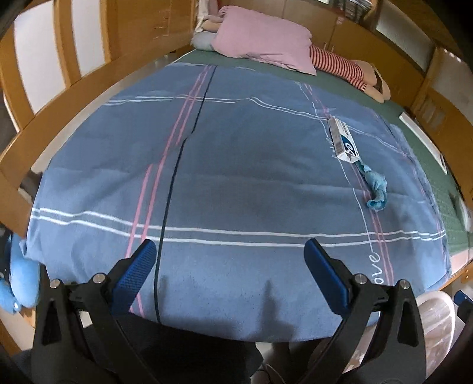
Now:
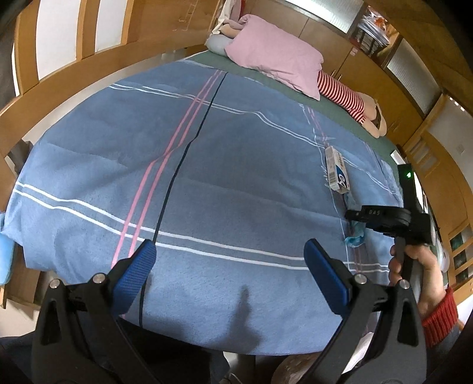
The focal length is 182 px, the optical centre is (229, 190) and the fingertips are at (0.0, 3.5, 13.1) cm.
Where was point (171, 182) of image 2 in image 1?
[172, 179]
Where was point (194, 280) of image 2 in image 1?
[203, 270]
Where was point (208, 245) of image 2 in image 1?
[214, 233]
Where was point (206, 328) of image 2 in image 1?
[221, 318]
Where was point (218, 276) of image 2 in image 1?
[227, 264]
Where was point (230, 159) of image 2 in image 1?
[229, 147]
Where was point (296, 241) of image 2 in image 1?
[306, 219]
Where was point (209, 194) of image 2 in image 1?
[211, 185]
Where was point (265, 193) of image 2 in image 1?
[268, 175]
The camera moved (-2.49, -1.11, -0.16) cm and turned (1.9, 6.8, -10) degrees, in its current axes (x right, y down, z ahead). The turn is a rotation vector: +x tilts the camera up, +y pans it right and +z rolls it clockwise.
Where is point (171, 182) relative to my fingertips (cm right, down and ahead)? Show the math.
In image 1: (172, 179)
Lens distortion: small
With the camera's turn undone = (172, 179) rotated by (-1.9, -6.8, 10) degrees = (150, 173)
Parallax in x = 150 - 171 = -21 px
Pixels from centre = 150 - 229 = -79 px
Depth = (focal length * move right - pixels from centre * move ahead) / parallax = (182 * (-2.49) - (-79) * (-0.16)) / (-21) = (-453.18 - 12.64) / (-21) = -465.82 / (-21) = 22.2 cm
Right of the camera = (x - centre x) * depth / focal length = (171 - 229) * 22.2 / 182 = -7.1 cm
Down from the camera = (y - centre y) * depth / focal length = (182 - 190) * 22.2 / 182 = -1.0 cm
Offset = (right, down, depth) - fingertips = (-7.1, -1.0, 22.2) - (0.0, 3.5, 13.1) = (-7.1, -4.5, 9.1) cm
Would the fingertips close on that exact spot? no
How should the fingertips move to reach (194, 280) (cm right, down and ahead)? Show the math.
In image 1: (203, 270)
Lens distortion: noticeable, but triangulation still works here
With the camera's turn undone = (203, 270) rotated by (-1.9, -6.8, 10) degrees = (165, 272)
Parallax in x = 165 - 194 = -29 px
Pixels from centre = 165 - 229 = -64 px
Depth = (focal length * move right - pixels from centre * move ahead) / parallax = (182 * (-2.49) - (-64) * (-0.16)) / (-29) = (-453.18 - 10.24) / (-29) = -463.42 / (-29) = 16.0 cm
Right of the camera: about -3.4 cm
Down from the camera: about 8.8 cm
Offset = (right, down, depth) - fingertips = (-3.4, 8.8, 16.0) - (0.0, 3.5, 13.1) = (-3.4, 5.3, 2.9) cm
Would the fingertips close on that exact spot? no
